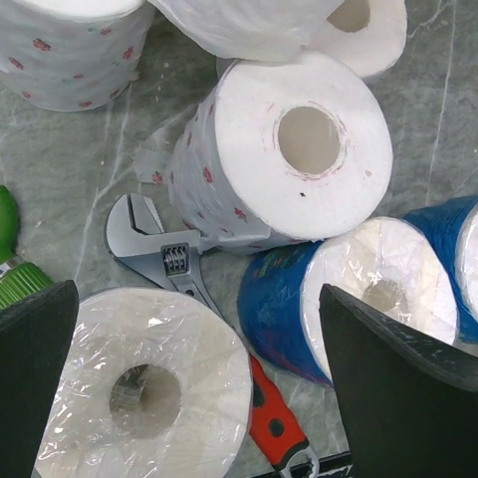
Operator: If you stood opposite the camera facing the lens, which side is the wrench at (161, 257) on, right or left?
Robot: Right.
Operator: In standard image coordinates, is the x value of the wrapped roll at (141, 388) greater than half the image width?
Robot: No.
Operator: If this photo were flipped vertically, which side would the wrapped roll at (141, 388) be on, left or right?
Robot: Left.
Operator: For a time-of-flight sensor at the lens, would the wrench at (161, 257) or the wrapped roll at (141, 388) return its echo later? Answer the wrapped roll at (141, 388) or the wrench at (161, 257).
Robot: The wrench.
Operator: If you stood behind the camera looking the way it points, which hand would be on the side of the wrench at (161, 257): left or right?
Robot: Left.
